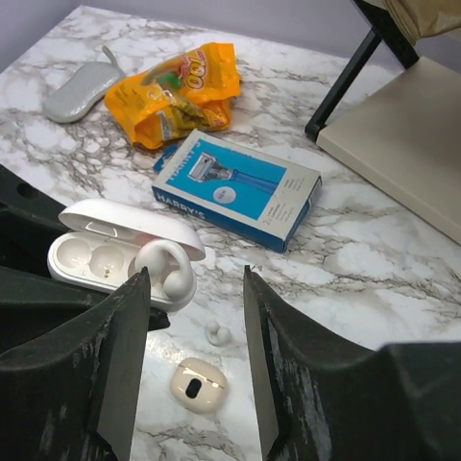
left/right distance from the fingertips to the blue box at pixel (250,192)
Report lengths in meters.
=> 0.057 m right to line up with the blue box at pixel (250,192).
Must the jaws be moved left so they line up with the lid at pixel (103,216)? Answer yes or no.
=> Yes.
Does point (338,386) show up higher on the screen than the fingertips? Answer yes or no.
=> No.
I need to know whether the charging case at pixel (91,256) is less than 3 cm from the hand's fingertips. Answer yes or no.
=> No.
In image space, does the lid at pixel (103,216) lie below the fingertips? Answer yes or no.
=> No.
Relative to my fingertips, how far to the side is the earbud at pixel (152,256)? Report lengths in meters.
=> Around 0.019 m left.
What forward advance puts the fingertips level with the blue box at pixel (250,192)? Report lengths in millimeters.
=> Around 263 mm forward.
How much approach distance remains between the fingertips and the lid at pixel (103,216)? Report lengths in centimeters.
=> The lid at pixel (103,216) is 2.6 cm ahead.
